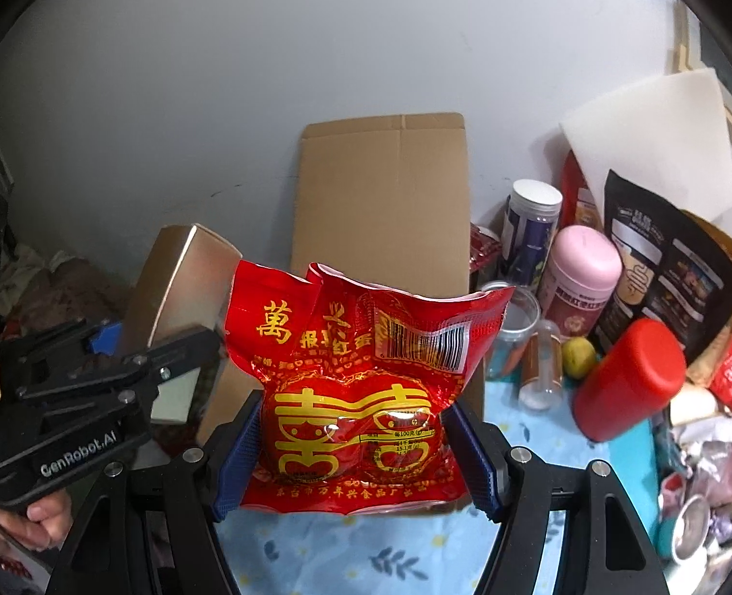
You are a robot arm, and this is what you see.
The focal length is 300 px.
- How far off is the blue floral cloth at x=548, y=444 from whoever took this picture? Answer in millimeters. No need to be exact.
- Around 288 mm.
- Between pixel x=127, y=260 and the red snack bag at x=359, y=386, what's closest to the camera?
- Pretty sure it's the red snack bag at x=359, y=386.
- which is nearer, pixel x=281, y=162 or pixel x=610, y=336
- Pixel x=610, y=336.
- Which has the lower depth value, pixel x=459, y=385 or pixel x=539, y=186?
- Pixel x=459, y=385 is closest.
- Of pixel x=278, y=314 and pixel x=154, y=164, which has the smaller depth?
- Pixel x=278, y=314 is closest.
